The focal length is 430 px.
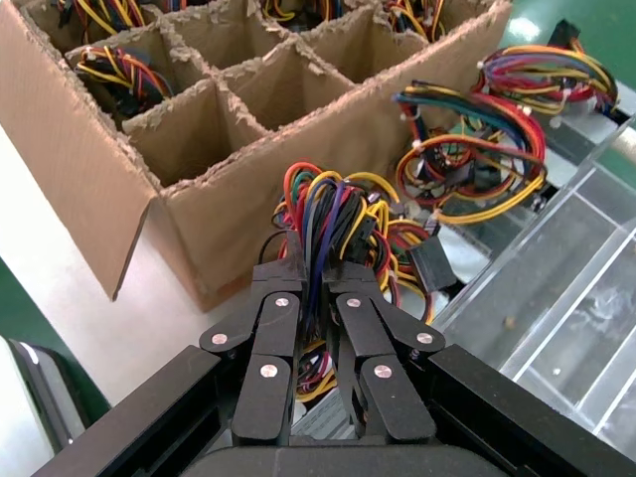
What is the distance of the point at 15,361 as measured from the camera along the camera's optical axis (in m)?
0.875

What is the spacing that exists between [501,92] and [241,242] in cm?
26.0

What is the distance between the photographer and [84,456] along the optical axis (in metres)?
0.068

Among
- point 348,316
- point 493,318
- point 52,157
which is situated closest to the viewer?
point 348,316

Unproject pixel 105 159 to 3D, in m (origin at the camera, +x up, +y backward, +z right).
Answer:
(0.056, -0.297, -0.151)

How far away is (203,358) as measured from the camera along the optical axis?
0.308ft

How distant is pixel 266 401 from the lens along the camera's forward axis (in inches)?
3.23

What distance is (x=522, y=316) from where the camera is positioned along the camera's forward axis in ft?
1.517

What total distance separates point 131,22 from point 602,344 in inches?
21.69

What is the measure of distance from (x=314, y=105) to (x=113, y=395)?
0.377 meters

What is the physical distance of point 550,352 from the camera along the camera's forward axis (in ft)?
1.479

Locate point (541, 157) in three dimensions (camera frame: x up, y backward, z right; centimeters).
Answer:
(5.8, -32.4, 15.9)

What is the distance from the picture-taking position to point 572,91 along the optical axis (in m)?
0.390

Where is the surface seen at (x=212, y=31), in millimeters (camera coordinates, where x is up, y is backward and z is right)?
(202, -414, -103)

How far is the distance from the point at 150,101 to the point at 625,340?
1.683 feet

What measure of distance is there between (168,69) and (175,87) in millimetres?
18

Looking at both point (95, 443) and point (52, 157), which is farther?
point (52, 157)

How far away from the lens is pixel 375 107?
363 millimetres

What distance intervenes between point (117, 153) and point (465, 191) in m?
0.259

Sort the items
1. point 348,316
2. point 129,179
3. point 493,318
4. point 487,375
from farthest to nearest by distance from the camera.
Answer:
1. point 493,318
2. point 129,179
3. point 348,316
4. point 487,375

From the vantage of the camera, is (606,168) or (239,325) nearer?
(239,325)

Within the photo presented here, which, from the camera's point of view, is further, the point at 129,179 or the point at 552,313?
the point at 552,313

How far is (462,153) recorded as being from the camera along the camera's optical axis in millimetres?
377
